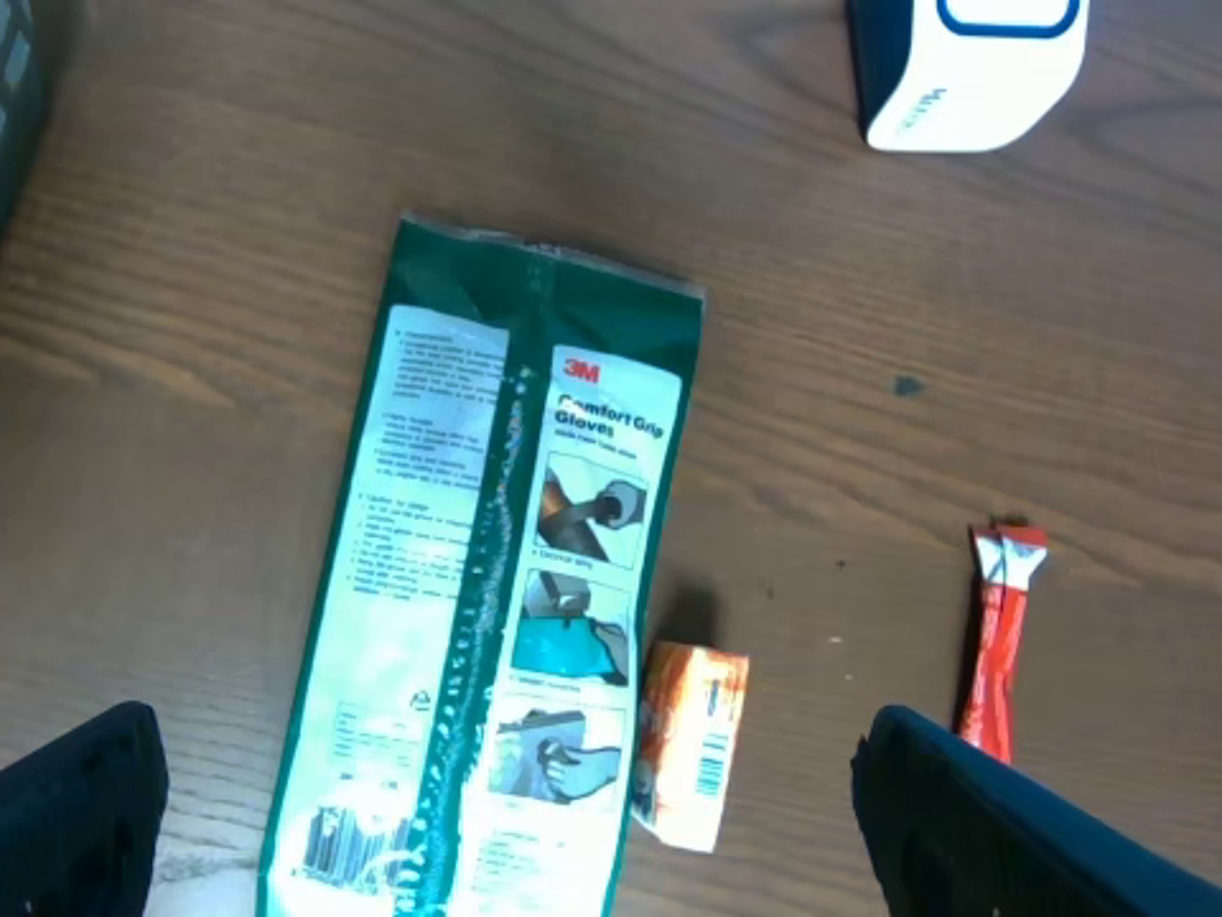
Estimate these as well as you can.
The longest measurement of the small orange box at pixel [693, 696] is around 7.5 cm.
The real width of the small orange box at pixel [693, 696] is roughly 3.5 cm.
